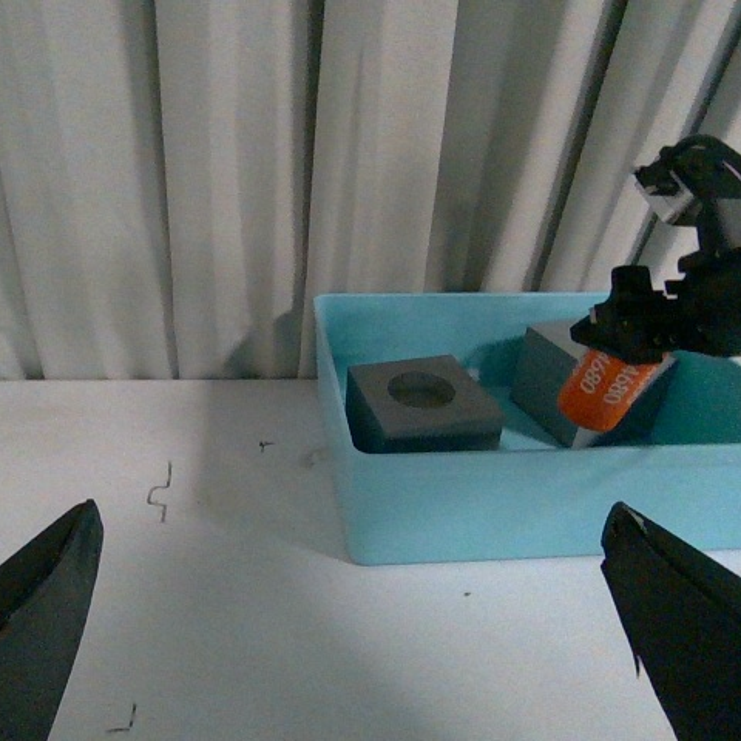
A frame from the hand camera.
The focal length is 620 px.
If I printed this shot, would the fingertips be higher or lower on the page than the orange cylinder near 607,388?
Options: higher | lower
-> lower
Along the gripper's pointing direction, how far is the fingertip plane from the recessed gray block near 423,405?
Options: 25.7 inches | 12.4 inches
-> 12.4 inches
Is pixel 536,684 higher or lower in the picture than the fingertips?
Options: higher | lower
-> lower
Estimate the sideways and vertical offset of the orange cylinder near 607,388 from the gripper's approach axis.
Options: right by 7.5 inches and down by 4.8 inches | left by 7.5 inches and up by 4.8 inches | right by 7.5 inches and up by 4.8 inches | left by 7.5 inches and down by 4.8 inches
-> right by 7.5 inches and down by 4.8 inches
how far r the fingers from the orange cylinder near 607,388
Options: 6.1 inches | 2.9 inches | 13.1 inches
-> 13.1 inches
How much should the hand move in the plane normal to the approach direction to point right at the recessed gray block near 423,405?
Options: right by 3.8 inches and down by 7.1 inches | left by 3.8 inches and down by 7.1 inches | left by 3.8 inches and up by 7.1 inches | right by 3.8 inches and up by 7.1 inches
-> right by 3.8 inches and down by 7.1 inches
